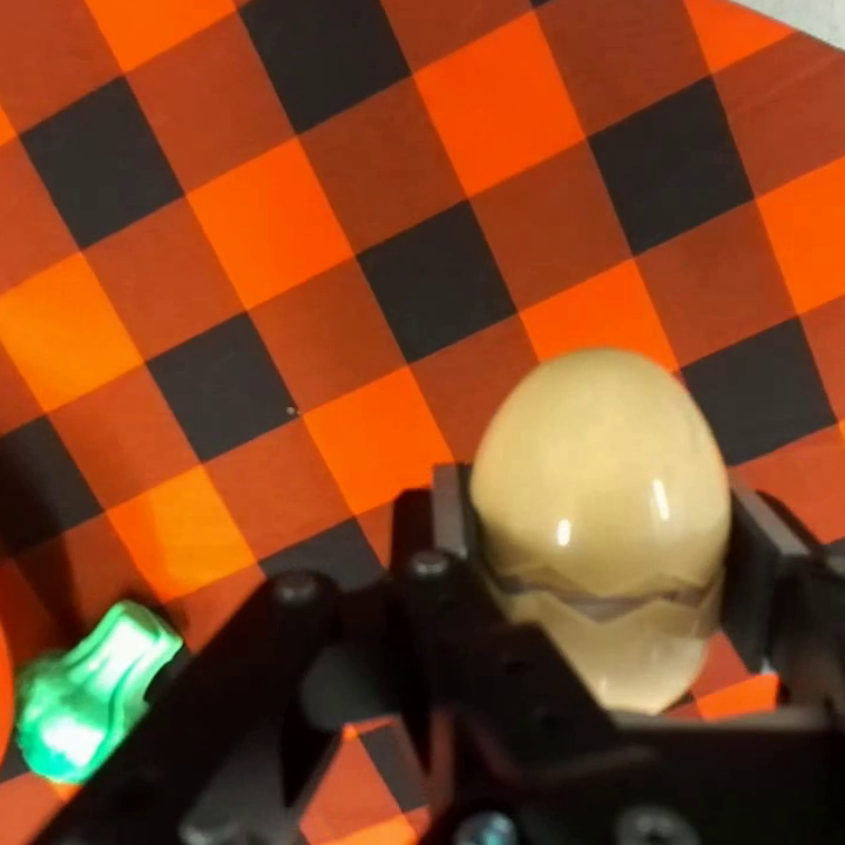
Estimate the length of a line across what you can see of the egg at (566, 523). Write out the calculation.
Physical size ≈ 4.1 cm
Opposite edges: (476, 512), (727, 543)
Size in pixels = √((727 - 476)² + (543 - 512)²) = 253 px
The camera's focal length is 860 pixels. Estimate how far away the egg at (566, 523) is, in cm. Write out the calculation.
Depth = focal length × physical size / size in pixels = 860 × 4.1 / 253 = 13.9 cm
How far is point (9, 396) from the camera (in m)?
0.302
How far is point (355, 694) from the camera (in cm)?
11.6
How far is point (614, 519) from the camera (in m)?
0.133
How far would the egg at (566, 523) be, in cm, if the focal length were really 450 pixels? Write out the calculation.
Depth = focal length × physical size / size in pixels = 450 × 4.1 / 253 = 7.3 cm
